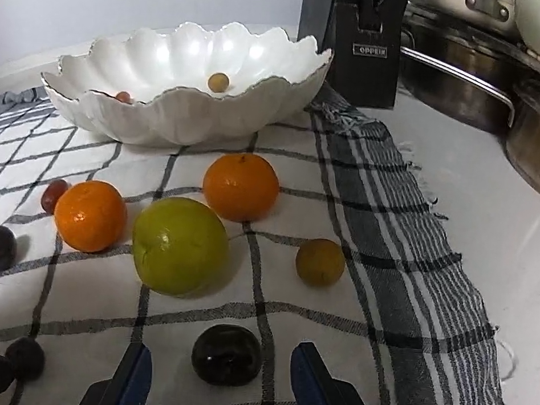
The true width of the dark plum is 2.8cm.
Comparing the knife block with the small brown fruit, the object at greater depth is the knife block.
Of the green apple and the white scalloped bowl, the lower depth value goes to the green apple.
